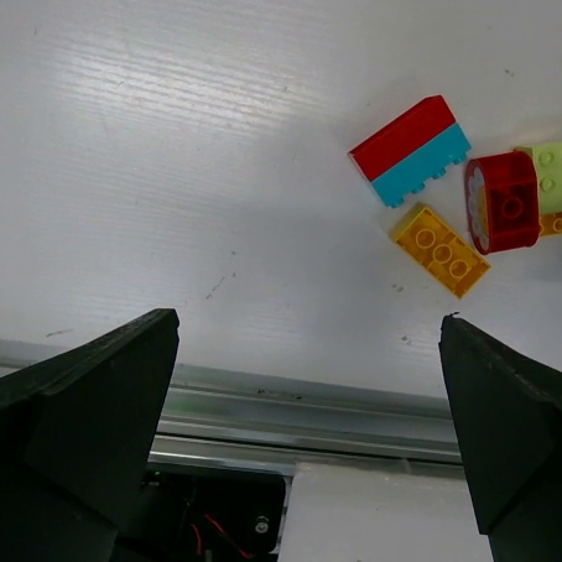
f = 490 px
Is the lime green studded brick @ (x=557, y=160) the wrong answer to 'which is more to the left in this image, the lime green studded brick @ (x=557, y=160) or the yellow brick @ (x=422, y=234)?'
A) yes B) no
A
Would the blue brick @ (x=447, y=147) have to move leftward in the picture to reach its centre?
A) yes B) no
A
To put the yellow brick @ (x=422, y=234) on the opposite side of the lime green studded brick @ (x=557, y=160) in the camera's view, should it be moved left or right?
A) left B) right
B
Suppose the image is mirrored so that its left and right trade places. Is the blue brick @ (x=447, y=147) then on the left or right side?
A) left B) right
A
